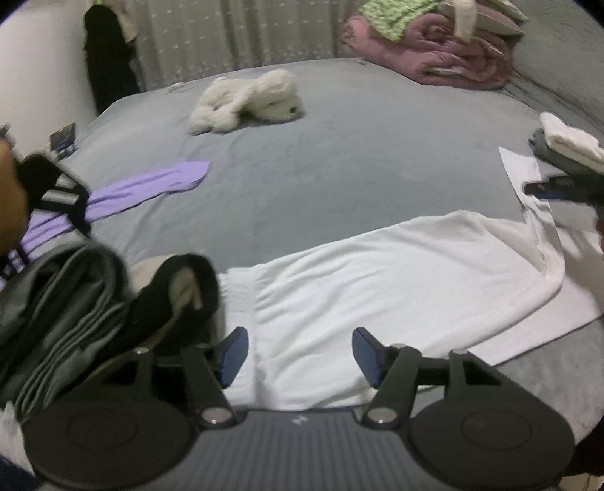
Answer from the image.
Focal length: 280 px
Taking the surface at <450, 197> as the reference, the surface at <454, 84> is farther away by 44 cm.
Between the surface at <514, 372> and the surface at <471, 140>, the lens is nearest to the surface at <514, 372>.
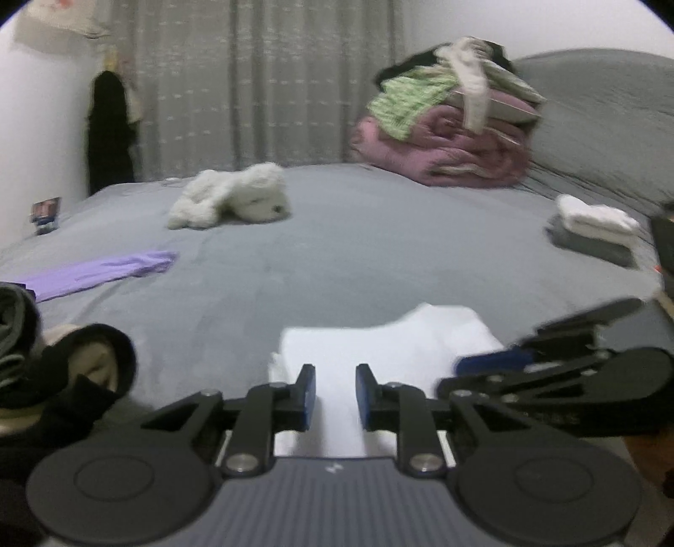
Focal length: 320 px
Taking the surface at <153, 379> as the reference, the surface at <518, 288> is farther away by 14 cm.
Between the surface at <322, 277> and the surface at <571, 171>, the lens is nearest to the surface at <322, 277>.
